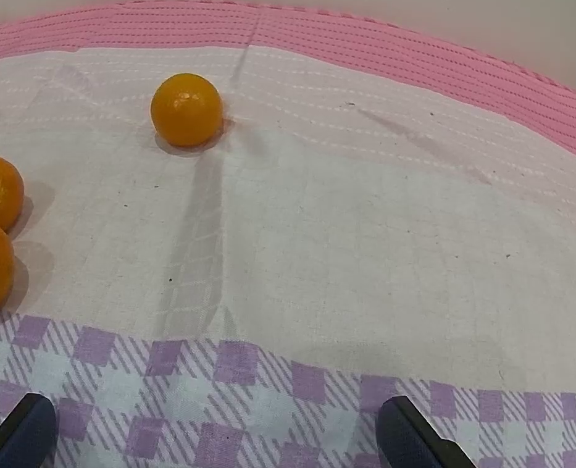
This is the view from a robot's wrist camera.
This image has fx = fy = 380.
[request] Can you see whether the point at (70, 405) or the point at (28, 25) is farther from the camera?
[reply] point at (28, 25)
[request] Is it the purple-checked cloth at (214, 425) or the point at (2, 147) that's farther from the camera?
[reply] point at (2, 147)
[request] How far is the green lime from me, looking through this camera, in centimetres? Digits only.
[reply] not found
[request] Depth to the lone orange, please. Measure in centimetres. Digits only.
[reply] 16.6
